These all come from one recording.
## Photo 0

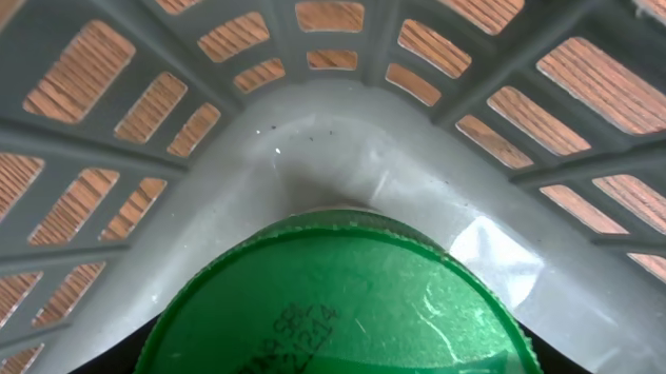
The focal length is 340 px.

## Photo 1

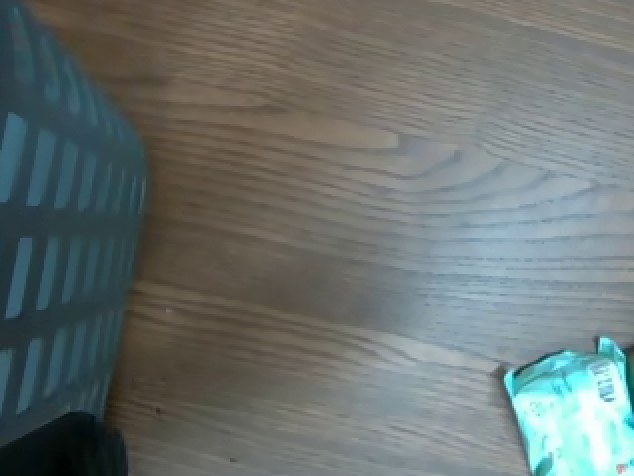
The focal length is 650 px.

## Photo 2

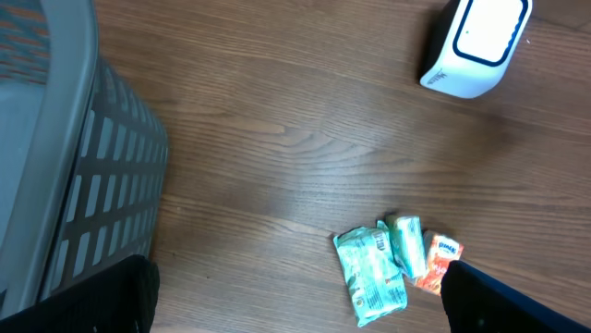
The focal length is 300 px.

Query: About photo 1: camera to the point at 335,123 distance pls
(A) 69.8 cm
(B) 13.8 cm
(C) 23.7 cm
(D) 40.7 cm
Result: D
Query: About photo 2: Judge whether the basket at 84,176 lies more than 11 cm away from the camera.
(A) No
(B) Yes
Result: B
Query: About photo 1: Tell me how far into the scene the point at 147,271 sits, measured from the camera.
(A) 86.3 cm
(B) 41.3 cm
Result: B
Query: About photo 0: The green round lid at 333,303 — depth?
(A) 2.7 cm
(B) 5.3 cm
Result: B
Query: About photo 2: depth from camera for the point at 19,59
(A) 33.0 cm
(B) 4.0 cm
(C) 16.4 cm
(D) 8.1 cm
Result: A
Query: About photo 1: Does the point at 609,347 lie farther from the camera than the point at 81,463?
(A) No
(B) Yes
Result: B
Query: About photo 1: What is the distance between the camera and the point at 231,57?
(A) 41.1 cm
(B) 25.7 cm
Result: A
